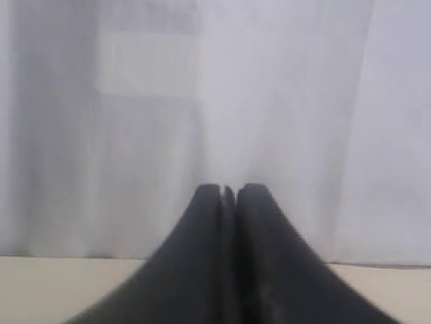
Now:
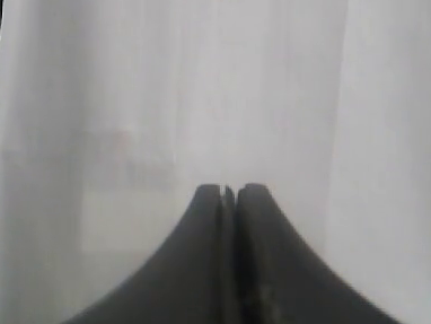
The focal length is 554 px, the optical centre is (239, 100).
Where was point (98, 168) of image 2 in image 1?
[115, 6]
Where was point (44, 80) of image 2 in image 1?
out of view
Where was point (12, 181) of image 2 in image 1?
[23, 14]
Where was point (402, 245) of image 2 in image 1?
out of view
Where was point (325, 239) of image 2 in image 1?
[357, 94]
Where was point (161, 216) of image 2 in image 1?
[183, 61]
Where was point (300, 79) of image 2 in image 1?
out of view
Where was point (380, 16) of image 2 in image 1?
out of view
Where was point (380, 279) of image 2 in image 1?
[411, 137]
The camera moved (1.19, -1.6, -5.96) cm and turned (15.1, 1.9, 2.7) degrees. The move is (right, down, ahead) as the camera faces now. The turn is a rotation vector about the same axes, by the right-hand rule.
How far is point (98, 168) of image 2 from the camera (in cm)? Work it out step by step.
Same point in image 1: (115, 6)
Lens distortion: small
Corrected for the turn = (115, 6) rotated by (-15.1, -1.9, -2.7) degrees = (96, 159)
Disparity in y = 159 - 168 = -9 px, too small to triangulate
Depth by eye: about 65.0 cm
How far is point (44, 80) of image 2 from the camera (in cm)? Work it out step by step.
Same point in image 1: out of view, so can't triangulate
Depth by eye: about 64.3 cm
